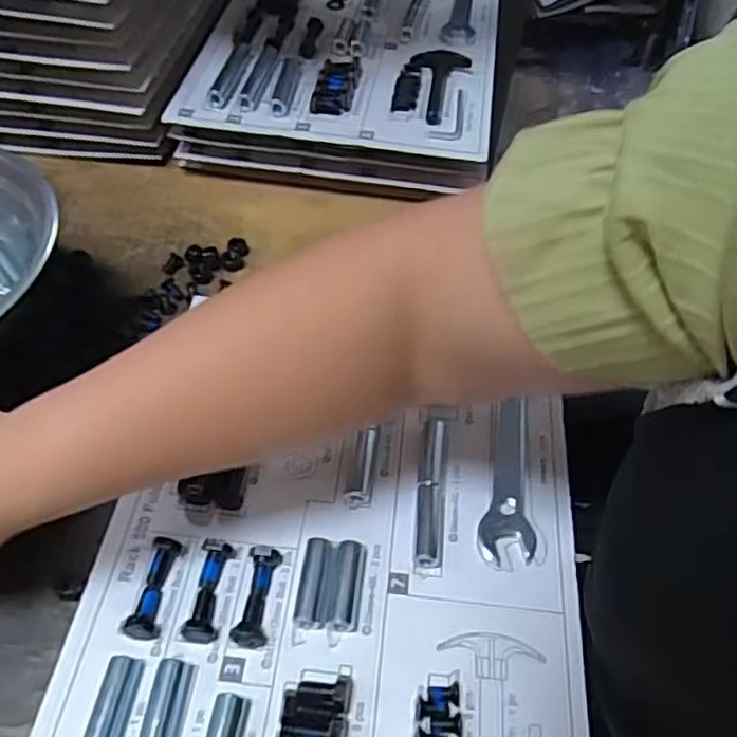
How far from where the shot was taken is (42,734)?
350 mm

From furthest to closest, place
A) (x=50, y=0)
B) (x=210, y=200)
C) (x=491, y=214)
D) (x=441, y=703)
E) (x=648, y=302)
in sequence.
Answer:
(x=210, y=200) > (x=50, y=0) > (x=441, y=703) > (x=491, y=214) > (x=648, y=302)

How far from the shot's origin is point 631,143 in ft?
0.72

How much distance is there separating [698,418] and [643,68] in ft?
7.58

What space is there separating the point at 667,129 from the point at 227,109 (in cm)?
45.9

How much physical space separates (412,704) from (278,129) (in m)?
0.45

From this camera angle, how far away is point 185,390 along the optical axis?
323 millimetres

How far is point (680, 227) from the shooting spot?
0.21 m

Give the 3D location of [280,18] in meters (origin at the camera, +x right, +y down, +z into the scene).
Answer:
(-0.089, -0.358, 0.688)

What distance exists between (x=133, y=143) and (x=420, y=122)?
261 millimetres

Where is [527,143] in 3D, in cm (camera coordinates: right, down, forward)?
(6.8, -9.7, 28.8)

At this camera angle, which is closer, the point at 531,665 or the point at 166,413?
the point at 166,413

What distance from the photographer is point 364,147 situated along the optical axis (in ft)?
1.89

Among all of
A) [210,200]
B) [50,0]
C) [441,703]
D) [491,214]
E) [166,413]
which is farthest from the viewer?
[210,200]

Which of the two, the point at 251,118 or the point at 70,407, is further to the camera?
the point at 251,118

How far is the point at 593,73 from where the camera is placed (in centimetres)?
215.5

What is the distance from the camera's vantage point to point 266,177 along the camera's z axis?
2.040 ft

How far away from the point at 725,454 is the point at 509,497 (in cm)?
19.9

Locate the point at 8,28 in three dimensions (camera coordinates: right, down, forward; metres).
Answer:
(-0.288, -0.273, 0.546)

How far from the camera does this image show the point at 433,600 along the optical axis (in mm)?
396

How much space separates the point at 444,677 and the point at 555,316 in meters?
0.22

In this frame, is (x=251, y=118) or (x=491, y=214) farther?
(x=251, y=118)

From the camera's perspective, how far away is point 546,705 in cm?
36.3
